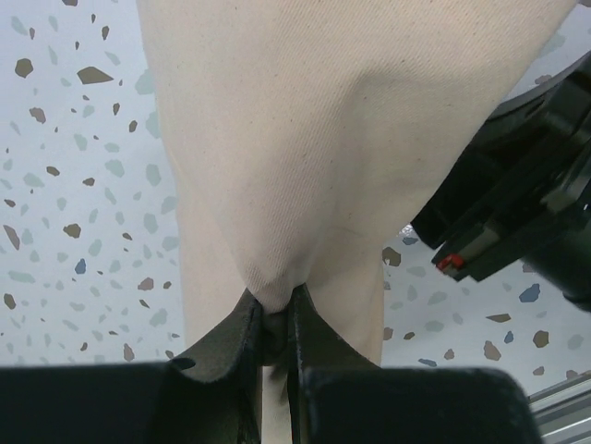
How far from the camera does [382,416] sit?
0.031 m

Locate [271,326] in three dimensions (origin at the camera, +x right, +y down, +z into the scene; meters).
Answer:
(-0.008, 0.027, 0.095)

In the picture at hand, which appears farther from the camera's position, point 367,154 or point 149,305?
point 149,305

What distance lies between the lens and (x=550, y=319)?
0.942 ft

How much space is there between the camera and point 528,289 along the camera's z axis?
0.931 ft

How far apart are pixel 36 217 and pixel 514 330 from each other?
1.481ft

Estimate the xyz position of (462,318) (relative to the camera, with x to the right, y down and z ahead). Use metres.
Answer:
(0.135, 0.079, 0.301)

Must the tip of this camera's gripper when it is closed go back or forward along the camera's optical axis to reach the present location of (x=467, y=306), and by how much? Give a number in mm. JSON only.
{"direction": "forward", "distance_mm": 149}

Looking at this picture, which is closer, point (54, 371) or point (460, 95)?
point (54, 371)

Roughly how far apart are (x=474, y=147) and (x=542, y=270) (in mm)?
62

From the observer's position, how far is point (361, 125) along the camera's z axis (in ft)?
0.367

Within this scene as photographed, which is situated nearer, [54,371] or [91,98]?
[54,371]

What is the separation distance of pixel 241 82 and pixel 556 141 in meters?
0.106

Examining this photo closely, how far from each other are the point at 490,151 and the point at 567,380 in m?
0.271

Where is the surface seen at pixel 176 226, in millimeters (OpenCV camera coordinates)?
(-112, 1, 324)

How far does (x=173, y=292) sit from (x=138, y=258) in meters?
0.047

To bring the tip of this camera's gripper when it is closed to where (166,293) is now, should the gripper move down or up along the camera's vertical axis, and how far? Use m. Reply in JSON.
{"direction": "down", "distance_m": 0.042}

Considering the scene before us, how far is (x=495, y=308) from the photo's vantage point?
0.293 meters

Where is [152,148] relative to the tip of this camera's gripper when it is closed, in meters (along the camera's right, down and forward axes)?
(-0.119, -0.090, 0.159)

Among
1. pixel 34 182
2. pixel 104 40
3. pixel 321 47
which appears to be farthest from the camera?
pixel 34 182

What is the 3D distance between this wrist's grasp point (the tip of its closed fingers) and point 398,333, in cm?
20.4

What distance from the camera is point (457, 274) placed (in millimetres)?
179

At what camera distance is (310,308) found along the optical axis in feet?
0.359

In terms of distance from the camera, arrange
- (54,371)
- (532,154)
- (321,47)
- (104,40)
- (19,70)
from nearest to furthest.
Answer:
(54,371)
(321,47)
(532,154)
(104,40)
(19,70)

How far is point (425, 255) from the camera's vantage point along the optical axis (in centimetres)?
29.1

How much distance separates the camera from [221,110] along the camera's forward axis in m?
0.130

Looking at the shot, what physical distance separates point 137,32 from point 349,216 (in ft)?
0.839
